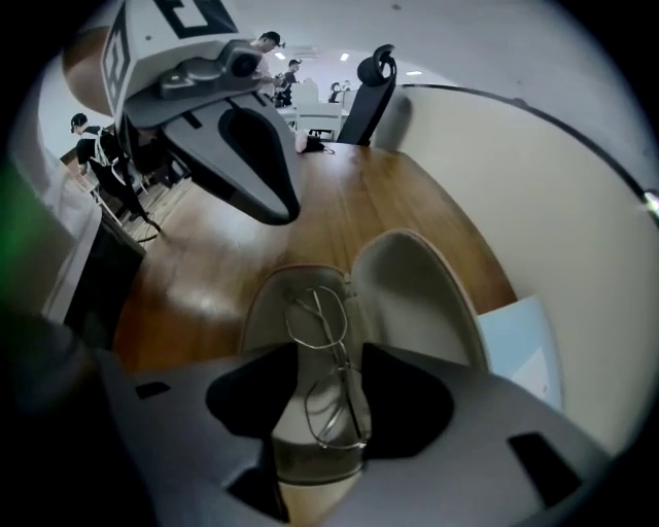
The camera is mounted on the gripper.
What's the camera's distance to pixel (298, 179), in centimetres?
11.5
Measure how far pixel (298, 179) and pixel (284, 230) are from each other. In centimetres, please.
9.4
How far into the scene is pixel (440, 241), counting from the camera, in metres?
0.214
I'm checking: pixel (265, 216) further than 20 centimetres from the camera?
No
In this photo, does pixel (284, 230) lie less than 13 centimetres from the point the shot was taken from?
No
